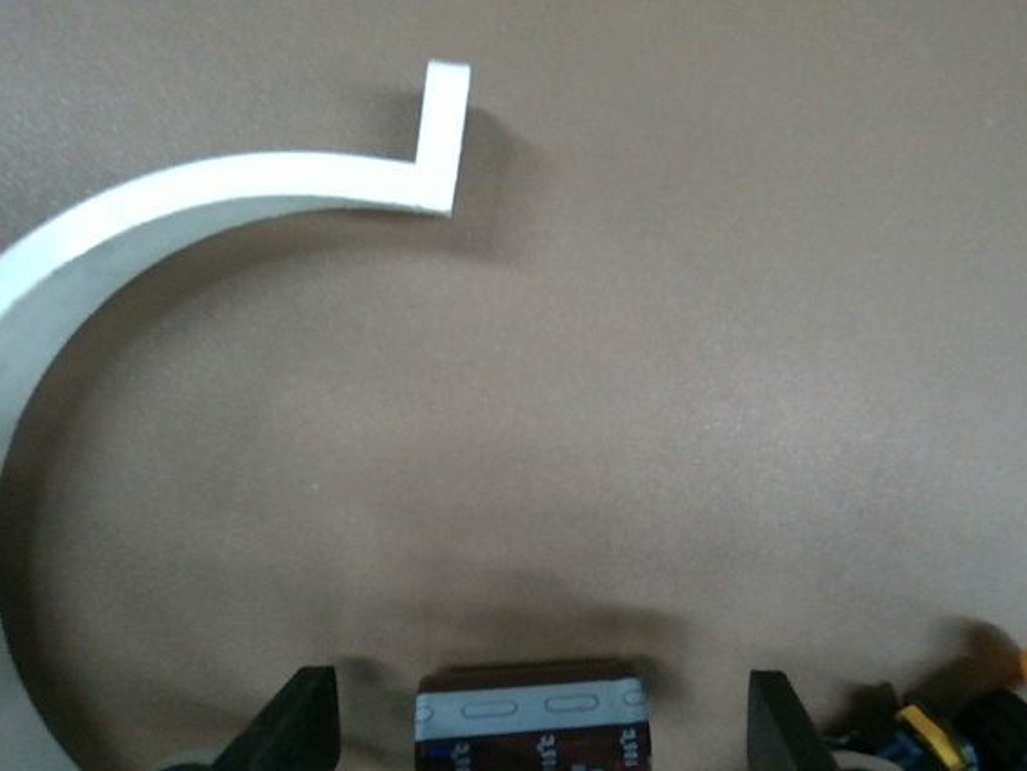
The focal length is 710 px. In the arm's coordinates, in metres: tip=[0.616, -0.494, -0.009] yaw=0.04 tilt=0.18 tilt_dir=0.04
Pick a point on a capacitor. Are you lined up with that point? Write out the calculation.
Capacitor: at (533, 757)
Going straight down, the gripper lands at: (543, 710)
Error right in the image: about -0.005 m
Error up in the image: about 0.006 m, ignoring height (the point only appears below the landing spot because of the viewpoint)
Image right, in the arm's axes = (cos(yaw), sin(yaw)) = (cos(0.04), sin(0.04)) = (0.999, 0.040)
Image up, in the arm's axes = (-sin(yaw), cos(yaw)) = (-0.040, 0.999)
Move = error right * image right + error up * image up = -0.005 * (0.999, 0.040) + 0.006 * (-0.040, 0.999) = (-0.005, 0.006) m
New position = tip + move = (0.616, -0.494) + (-0.005, 0.006) = (0.611, -0.488) m
Length of the move = sqrt((-0.005)^2 + 0.006^2) = 0.008 m
Lined up (within 0.02 m)? 0.008 < 0.02, so yes
